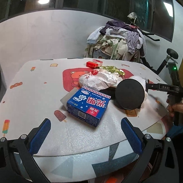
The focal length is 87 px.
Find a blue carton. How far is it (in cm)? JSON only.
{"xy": [88, 105], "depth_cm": 19.2}
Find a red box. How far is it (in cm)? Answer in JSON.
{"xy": [92, 64], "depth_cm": 41.8}
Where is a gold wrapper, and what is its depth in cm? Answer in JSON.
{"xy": [112, 69], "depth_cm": 38.1}
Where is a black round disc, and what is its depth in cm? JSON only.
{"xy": [129, 95], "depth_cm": 22.5}
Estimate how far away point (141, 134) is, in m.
0.069
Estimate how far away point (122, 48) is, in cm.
75.6
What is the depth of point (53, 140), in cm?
15.8
